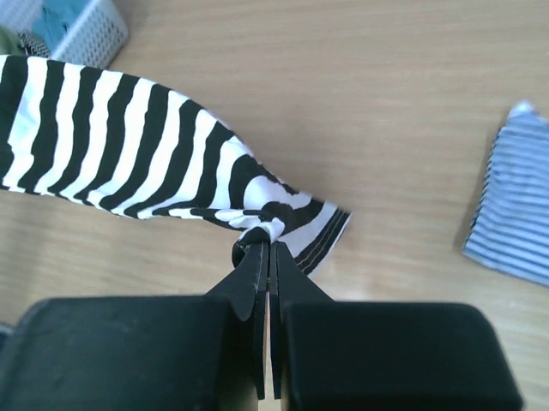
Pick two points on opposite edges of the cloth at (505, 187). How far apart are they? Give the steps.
Actual span ~ 15.9 cm
Opposite edges: (505, 123), (505, 272)
Span in pixels = 272 - 123 = 149 px
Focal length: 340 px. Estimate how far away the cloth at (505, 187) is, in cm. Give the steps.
Distance from the camera = focal length * actual span / span in pixels = 340 * 15.9 / 149 = 36.3 cm
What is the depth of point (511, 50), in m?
0.397
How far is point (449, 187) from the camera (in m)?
0.388
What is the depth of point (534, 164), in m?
0.340
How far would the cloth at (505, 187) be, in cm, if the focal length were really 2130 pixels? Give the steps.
Distance from the camera = focal length * actual span / span in pixels = 2130 * 15.9 / 149 = 227.3 cm
